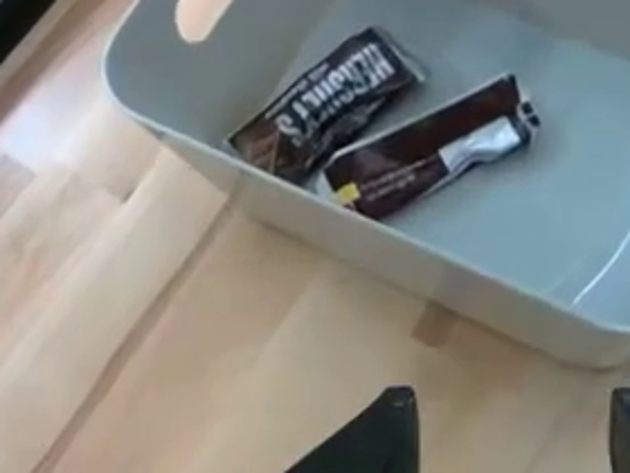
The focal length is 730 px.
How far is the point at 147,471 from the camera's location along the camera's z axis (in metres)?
0.269

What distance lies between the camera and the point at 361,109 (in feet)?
0.937

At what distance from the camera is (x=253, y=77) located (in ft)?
0.974

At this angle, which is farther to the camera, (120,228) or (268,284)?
(120,228)

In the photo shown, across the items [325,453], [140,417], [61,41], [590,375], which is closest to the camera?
[325,453]

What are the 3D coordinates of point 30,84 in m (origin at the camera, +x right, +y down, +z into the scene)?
(-0.122, -0.066, 0.352)

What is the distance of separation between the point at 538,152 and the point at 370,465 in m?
0.220

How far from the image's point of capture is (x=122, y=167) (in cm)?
32.3

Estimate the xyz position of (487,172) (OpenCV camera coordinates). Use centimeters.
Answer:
(6.6, -2.5, 27.6)

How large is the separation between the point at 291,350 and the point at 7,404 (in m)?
0.110

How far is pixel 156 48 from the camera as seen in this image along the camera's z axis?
254 mm

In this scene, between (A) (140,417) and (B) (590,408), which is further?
(A) (140,417)

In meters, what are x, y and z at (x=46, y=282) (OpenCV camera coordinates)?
(-0.104, 0.019, 0.311)

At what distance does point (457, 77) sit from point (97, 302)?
167 mm

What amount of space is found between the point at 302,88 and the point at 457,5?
0.079 metres

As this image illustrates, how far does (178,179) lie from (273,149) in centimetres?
5.2

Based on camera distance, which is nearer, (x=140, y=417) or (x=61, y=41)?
(x=140, y=417)

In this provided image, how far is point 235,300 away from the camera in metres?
0.286

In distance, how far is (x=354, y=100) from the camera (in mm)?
285

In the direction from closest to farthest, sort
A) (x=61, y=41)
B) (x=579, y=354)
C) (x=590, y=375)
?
(x=579, y=354) < (x=590, y=375) < (x=61, y=41)

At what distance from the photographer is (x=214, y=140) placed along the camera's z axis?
0.936 feet

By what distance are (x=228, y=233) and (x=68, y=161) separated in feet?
0.267

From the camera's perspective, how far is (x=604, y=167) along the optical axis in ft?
0.867
